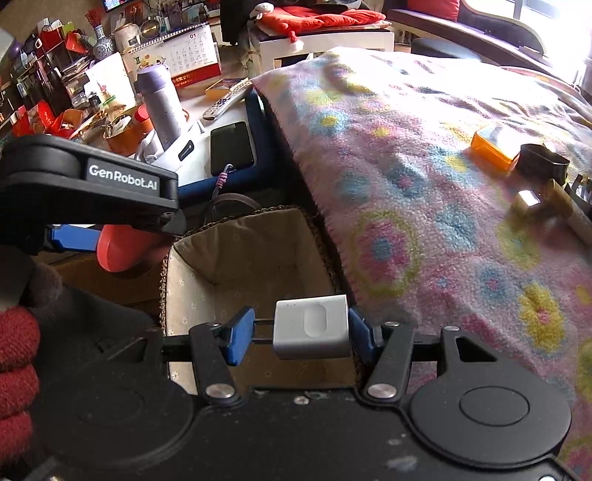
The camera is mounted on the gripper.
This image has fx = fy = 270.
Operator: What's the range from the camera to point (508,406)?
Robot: 4.1 cm
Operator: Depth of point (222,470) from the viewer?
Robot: 3.4 cm
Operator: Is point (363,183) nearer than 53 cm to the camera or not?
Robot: Yes
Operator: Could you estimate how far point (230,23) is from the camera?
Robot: 79.3 cm
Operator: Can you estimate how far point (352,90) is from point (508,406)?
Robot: 44.2 cm
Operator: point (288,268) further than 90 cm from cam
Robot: No
